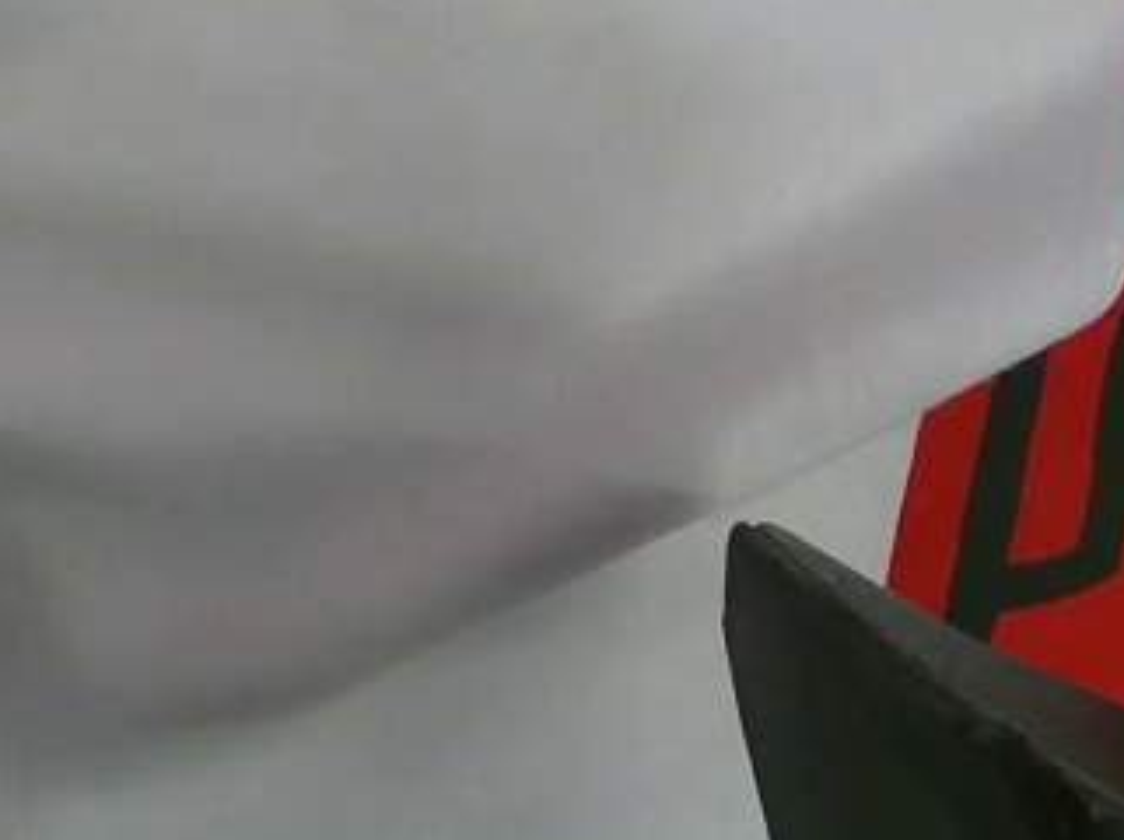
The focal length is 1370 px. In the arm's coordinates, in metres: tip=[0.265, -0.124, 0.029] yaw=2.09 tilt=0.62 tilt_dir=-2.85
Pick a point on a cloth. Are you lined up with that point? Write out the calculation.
Cloth: at (131, 5)
Going straight down, the gripper lands at: (302, 491)
Gap right in the image ≈ -0.019 m
Gap up in the image ≈ 0.058 m
Image right, in the arm's axes = (cos(yaw), sin(yaw)) = (cos(2.09), sin(2.09)) = (-0.496, 0.868)
Image up, in the arm's axes = (-sin(yaw), cos(yaw)) = (-0.868, -0.496)
Move = gap right · image right + gap up · image up = -0.019 · (-0.496, 0.868) + 0.058 · (-0.868, -0.496) = (-0.041, -0.045) m
Goal = tip + move = (0.265, -0.124) + (-0.041, -0.045) = (0.224, -0.169) m
Length of the move = √((-0.041)² + (-0.045)²) = 0.061 m
Lined up (within 0.02 m)? 0.061 ≥ 0.02, so no
